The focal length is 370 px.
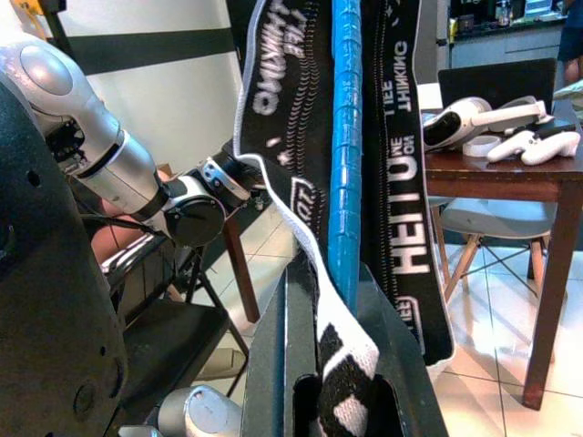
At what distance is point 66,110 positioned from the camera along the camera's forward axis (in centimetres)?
28.1

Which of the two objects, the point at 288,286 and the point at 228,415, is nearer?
the point at 288,286

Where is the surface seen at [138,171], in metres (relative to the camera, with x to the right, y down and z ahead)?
(-0.145, -0.038, 0.350)

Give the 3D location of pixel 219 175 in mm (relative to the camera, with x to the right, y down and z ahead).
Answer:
(-82, -41, 414)

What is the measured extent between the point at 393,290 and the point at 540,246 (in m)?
1.060

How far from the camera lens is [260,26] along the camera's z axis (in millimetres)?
144

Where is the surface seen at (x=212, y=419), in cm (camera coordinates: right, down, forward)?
(-8.7, 22.7, 40.4)

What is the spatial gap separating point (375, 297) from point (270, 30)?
113 mm

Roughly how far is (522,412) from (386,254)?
1.061 meters

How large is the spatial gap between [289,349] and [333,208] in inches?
1.51

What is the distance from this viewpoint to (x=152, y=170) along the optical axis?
369mm

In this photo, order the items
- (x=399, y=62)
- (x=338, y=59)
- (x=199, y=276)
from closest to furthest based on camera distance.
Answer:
(x=338, y=59) < (x=399, y=62) < (x=199, y=276)

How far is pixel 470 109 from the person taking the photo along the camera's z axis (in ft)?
2.502

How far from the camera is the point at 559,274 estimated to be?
78.7 cm

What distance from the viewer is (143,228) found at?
398 millimetres

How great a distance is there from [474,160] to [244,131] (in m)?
0.783

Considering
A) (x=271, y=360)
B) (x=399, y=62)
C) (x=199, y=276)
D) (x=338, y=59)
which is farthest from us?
(x=199, y=276)

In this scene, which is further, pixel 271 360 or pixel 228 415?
pixel 228 415

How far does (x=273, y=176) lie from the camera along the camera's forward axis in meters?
0.097

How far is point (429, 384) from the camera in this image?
0.064 m

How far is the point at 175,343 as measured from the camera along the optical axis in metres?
0.867

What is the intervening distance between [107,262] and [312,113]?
2.246ft

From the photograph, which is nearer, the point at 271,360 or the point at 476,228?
the point at 271,360
